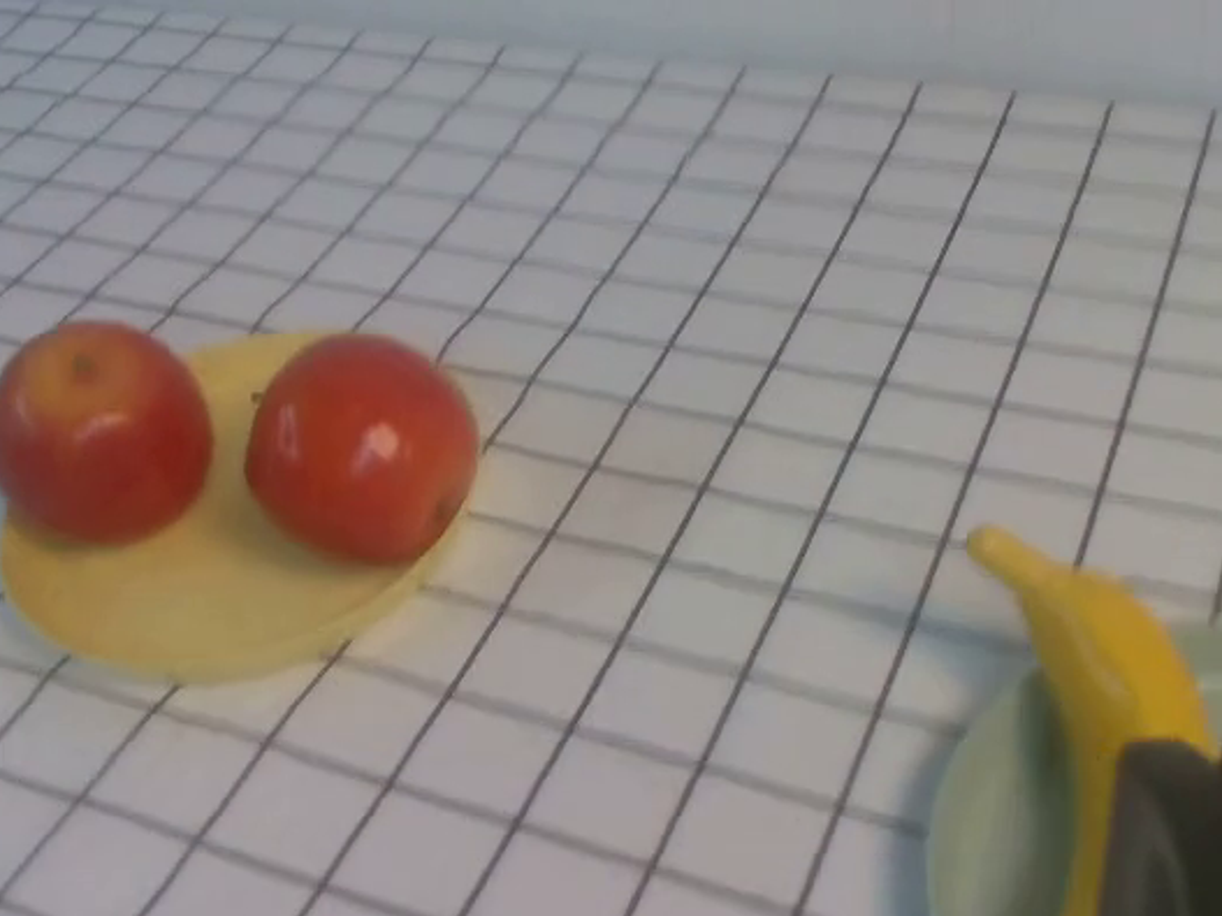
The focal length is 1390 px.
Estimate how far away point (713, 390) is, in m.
0.56
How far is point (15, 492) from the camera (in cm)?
50.1
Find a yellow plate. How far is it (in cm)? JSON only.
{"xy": [216, 597], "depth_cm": 49.9}
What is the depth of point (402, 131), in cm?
69.8
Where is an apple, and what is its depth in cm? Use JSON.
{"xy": [98, 439], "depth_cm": 49.4}
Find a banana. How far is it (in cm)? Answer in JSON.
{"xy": [1118, 682], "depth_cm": 39.5}
